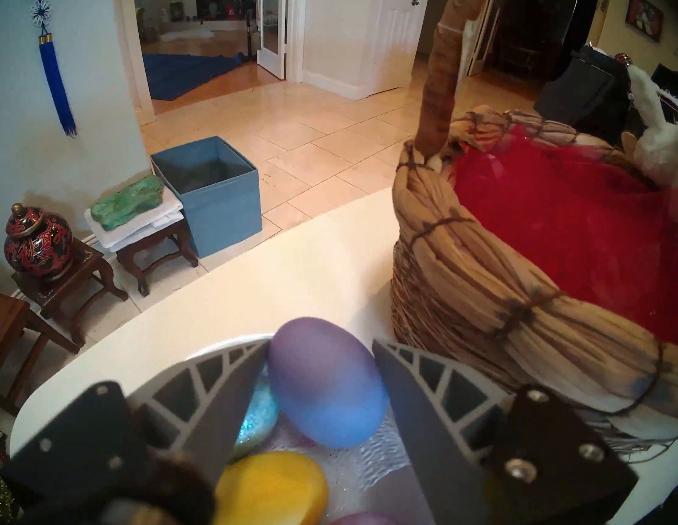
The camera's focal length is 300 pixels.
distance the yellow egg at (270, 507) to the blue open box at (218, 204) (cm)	114.0
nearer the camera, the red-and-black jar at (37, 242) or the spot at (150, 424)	spot at (150, 424)
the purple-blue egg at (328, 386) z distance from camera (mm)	103
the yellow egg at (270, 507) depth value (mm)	91
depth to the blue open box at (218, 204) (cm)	109.9
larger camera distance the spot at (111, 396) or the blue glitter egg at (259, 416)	blue glitter egg at (259, 416)
